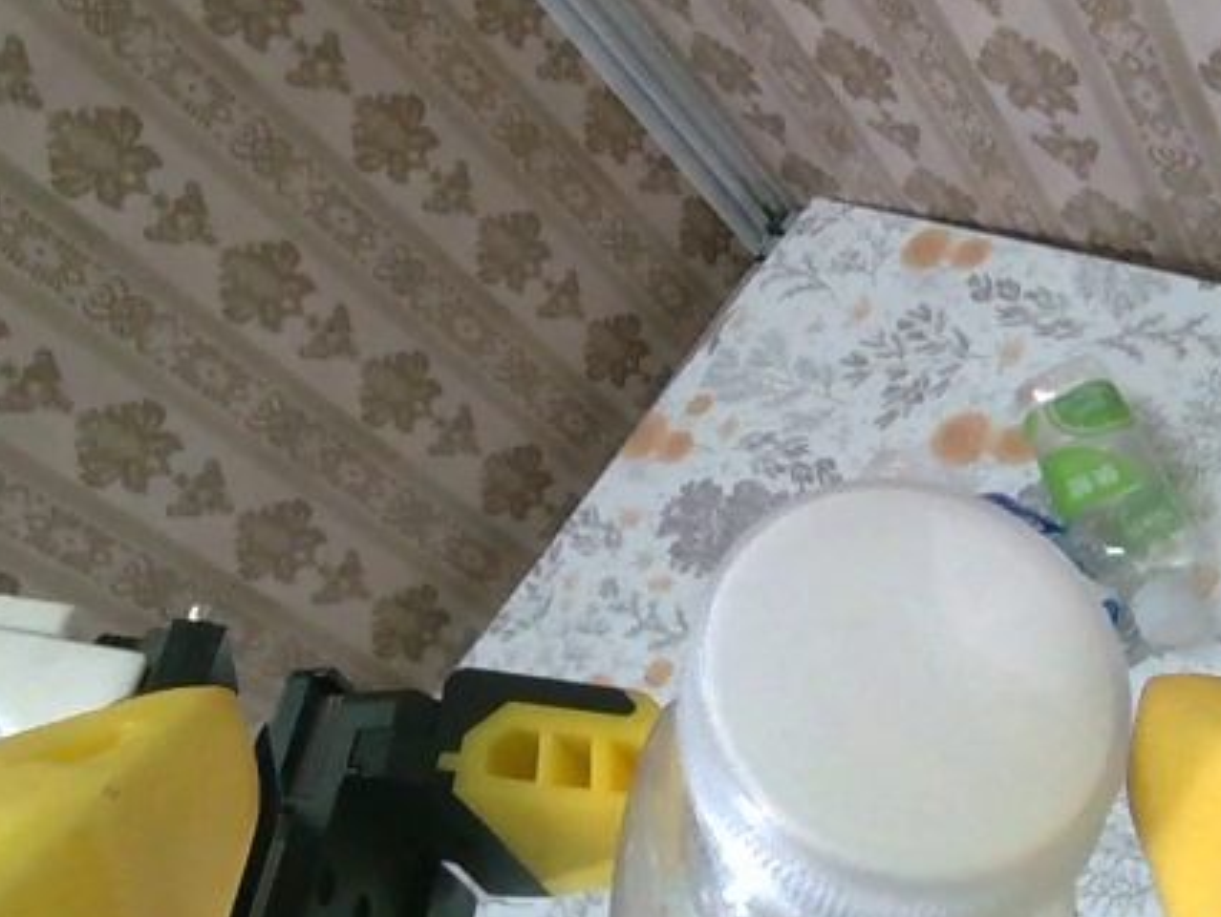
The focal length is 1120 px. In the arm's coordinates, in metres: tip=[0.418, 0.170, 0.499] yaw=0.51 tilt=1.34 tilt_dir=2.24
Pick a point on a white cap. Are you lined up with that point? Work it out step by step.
White cap: at (915, 683)
Going straight down, the gripper lands: below the picture
Error right in the picture: about 0.019 m
Error up in the picture: about 0.000 m
Picture right, in the arm's axes = (cos(yaw), sin(yaw)) = (cos(0.51), sin(0.51)) = (0.873, 0.488)
Picture up, in the arm's axes = (-sin(yaw), cos(yaw)) = (-0.488, 0.873)
Move = error right * picture right + error up * picture up = 0.019 * (0.873, 0.488) + 0.000 * (-0.488, 0.873) = (0.017, 0.009) m
New position = tip + move = (0.418, 0.170) + (0.017, 0.009) = (0.435, 0.179) m
Length of the move = sqrt(0.017^2 + 0.009^2) = 0.019 m
Lined up (within 0.02 m)? 0.019 < 0.02, so yes
